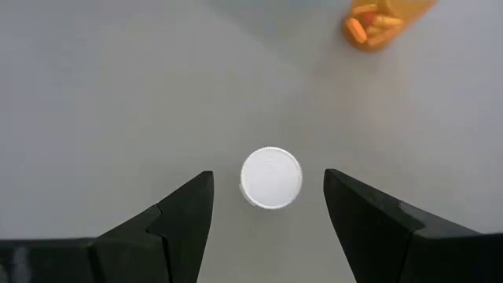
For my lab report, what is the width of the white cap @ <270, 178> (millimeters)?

Around 24 mm

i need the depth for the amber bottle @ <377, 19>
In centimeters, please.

Around 16 cm

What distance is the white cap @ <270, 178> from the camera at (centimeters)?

Around 10 cm

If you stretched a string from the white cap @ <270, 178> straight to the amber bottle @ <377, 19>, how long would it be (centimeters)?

Around 13 cm

